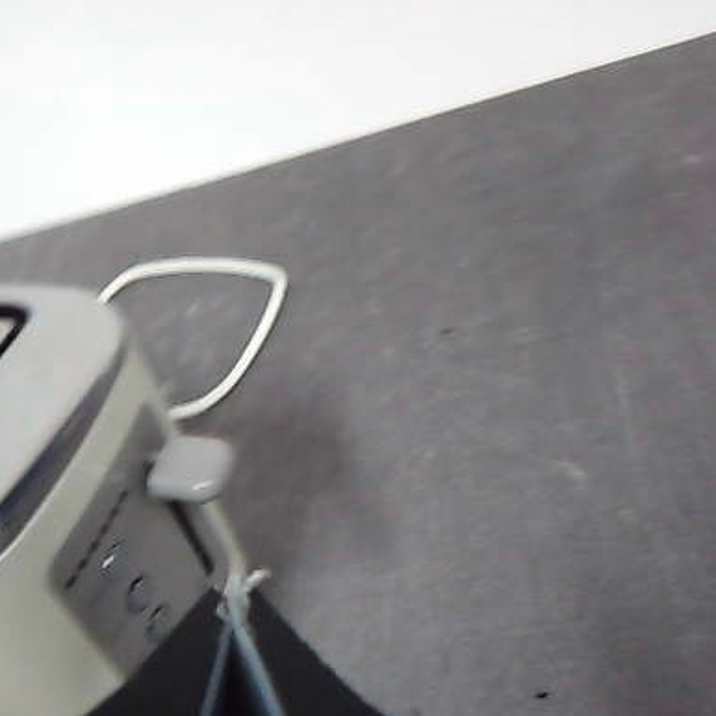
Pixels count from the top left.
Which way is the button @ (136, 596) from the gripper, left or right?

left

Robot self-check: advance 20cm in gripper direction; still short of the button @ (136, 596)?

no

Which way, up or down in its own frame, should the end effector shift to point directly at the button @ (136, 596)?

down

